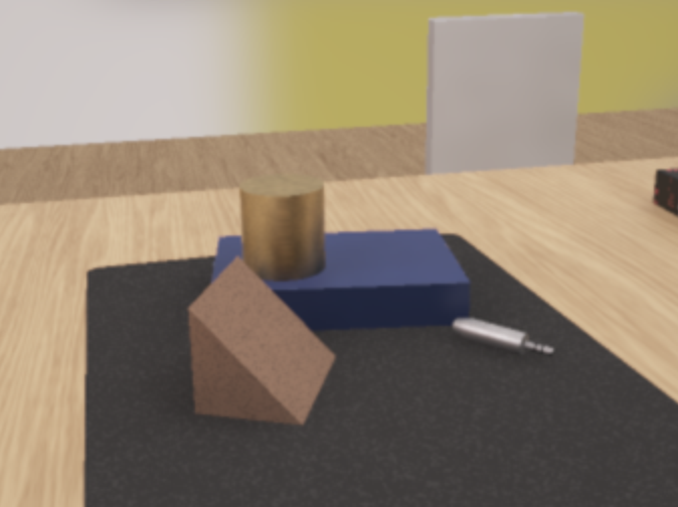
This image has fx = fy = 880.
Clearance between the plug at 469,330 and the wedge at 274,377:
60 mm
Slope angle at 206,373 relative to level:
90°
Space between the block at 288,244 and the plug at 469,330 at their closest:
9 mm
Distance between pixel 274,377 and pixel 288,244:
90 mm
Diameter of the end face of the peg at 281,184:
43 mm
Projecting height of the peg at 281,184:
44 mm
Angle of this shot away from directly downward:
70°
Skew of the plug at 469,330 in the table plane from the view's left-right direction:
37°
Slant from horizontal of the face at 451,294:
90°
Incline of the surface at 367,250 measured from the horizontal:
0°
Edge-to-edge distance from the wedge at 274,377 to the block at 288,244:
16 mm
